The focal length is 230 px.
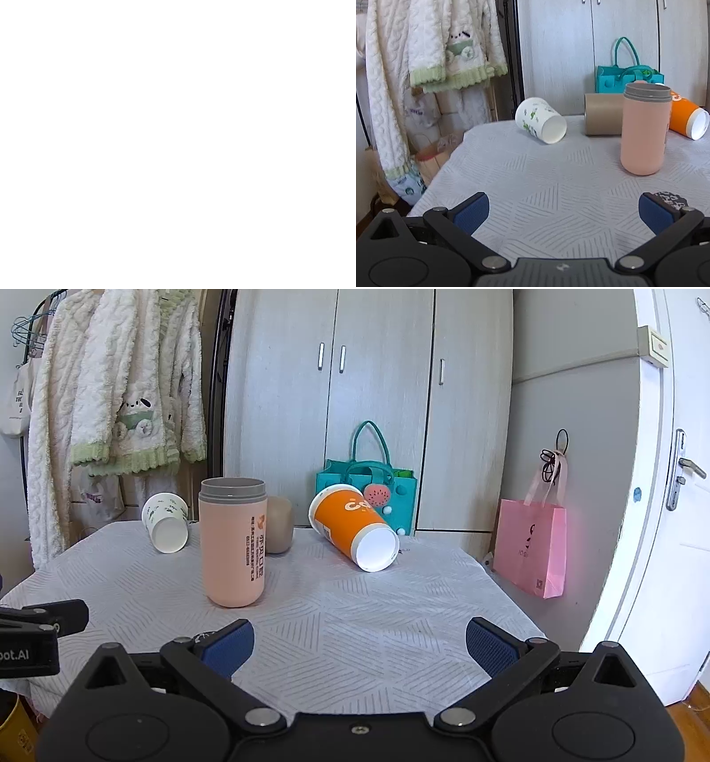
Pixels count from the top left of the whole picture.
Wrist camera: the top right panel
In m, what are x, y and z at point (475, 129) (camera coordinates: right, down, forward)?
(-0.125, -0.029, 0.491)

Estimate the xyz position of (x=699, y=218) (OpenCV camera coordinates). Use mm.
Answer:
(67, 31, 74)

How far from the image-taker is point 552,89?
109.5cm

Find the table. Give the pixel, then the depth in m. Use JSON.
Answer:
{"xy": [558, 185], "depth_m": 0.286}

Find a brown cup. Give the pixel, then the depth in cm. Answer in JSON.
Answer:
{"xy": [601, 114], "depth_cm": 38.2}

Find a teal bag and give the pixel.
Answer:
(624,78)

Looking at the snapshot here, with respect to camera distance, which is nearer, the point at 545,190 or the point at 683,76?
the point at 545,190

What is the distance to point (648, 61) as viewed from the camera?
3.339ft

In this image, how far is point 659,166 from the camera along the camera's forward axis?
0.273m

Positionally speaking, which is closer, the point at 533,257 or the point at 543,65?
the point at 533,257

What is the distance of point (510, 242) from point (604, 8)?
3.553ft

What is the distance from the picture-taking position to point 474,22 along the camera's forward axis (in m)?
0.792

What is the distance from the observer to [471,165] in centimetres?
35.4

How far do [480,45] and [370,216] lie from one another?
1.193 m

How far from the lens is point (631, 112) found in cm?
25.5

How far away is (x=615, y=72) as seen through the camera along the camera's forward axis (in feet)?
3.251

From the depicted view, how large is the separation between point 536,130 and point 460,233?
12.66 inches

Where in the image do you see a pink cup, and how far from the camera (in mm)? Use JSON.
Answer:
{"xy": [645, 129], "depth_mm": 251}

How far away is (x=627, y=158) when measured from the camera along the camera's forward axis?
28.3 cm

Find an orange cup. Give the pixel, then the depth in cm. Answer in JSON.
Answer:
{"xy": [685, 117], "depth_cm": 35.3}

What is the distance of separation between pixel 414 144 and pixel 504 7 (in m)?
0.999
